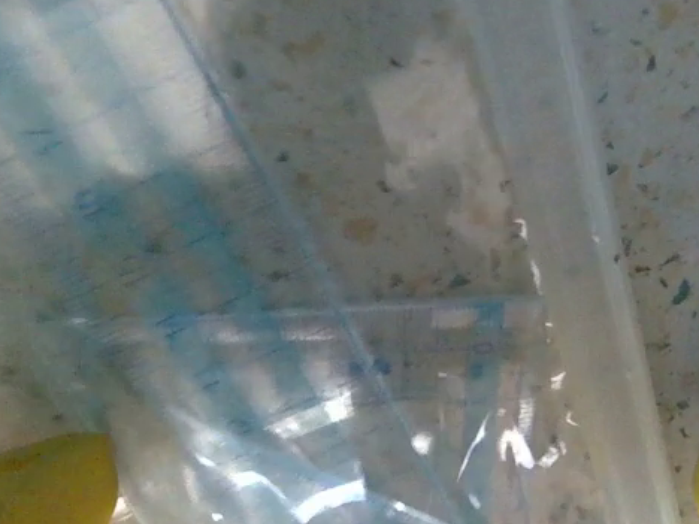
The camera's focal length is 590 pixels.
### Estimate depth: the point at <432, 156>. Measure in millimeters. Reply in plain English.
Seen from the camera, the point at <432, 156> lies at a depth of 81 millimeters.

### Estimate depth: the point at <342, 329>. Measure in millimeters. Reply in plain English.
Seen from the camera, the point at <342, 329> lies at a depth of 91 millimeters.

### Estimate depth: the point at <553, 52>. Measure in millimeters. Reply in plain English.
Seen from the camera, the point at <553, 52> lies at a depth of 76 millimeters.

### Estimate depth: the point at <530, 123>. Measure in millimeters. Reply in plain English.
Seen from the camera, the point at <530, 123> lies at a depth of 80 millimeters.

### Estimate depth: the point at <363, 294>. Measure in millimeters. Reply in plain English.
Seen from the camera, the point at <363, 294> lies at a depth of 89 millimeters.

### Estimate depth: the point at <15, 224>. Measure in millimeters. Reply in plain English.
Seen from the camera, the point at <15, 224> lies at a depth of 84 millimeters.

